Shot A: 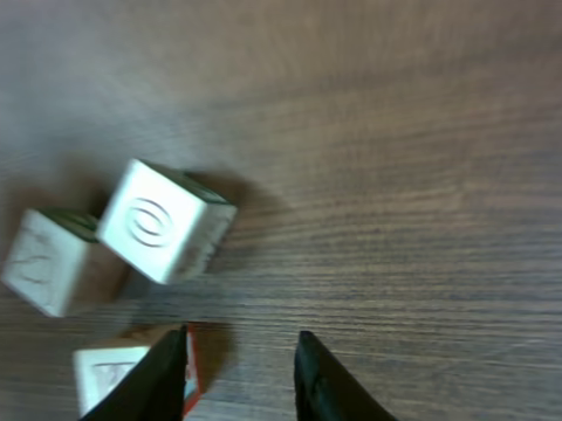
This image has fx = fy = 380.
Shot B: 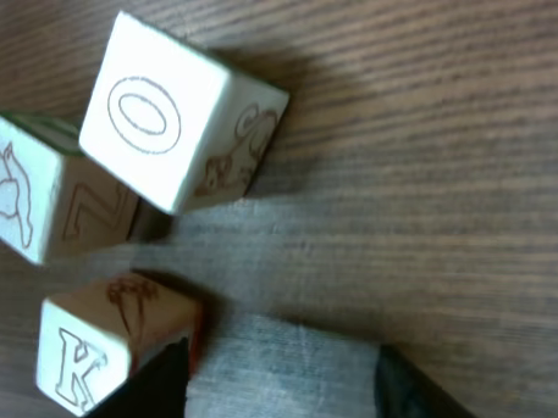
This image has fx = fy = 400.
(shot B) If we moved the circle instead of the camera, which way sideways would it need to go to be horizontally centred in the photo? Right.
